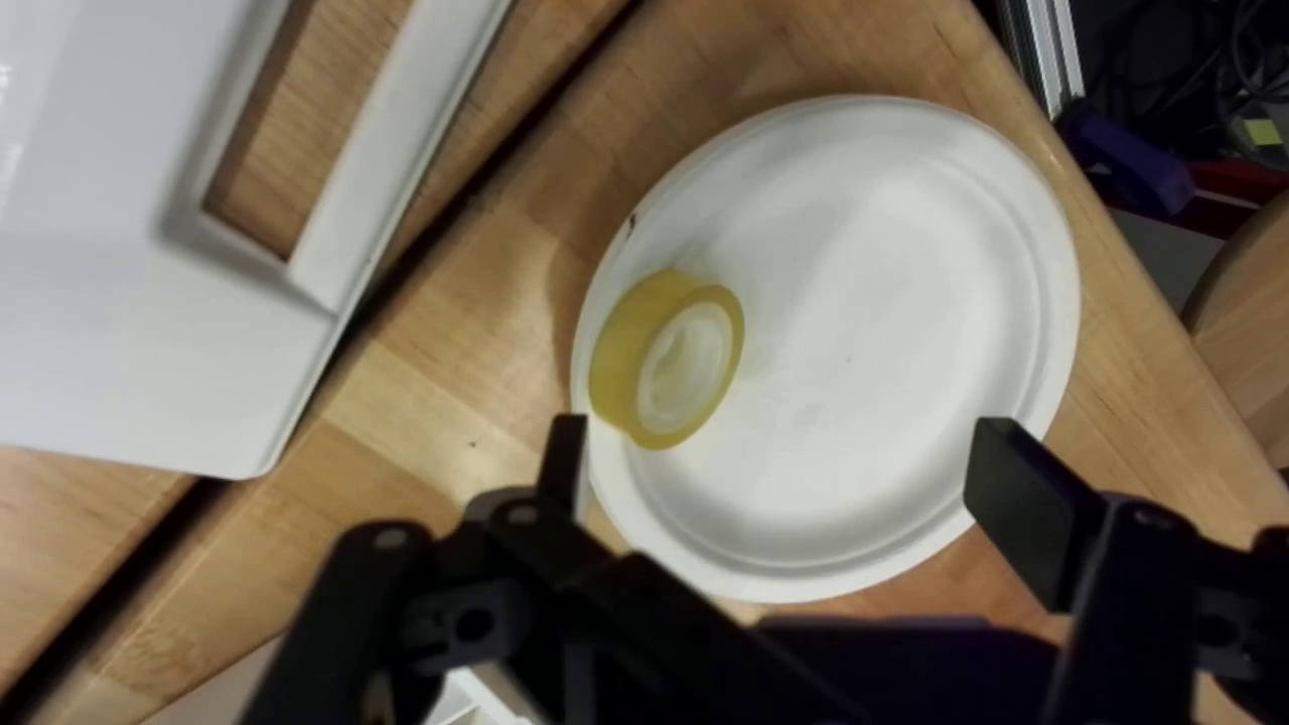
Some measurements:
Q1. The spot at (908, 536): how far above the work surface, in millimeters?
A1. 24 millimeters.

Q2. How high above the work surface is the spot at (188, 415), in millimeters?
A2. 18 millimeters.

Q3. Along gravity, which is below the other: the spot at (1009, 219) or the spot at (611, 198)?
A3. The spot at (611, 198).

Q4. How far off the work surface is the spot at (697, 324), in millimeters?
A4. 25 millimeters.

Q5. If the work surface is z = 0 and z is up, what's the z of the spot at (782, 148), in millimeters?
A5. 22 millimeters.

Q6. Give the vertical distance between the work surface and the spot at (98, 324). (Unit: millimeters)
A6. 25 millimeters.

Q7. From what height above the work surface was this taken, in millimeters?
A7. 197 millimeters.

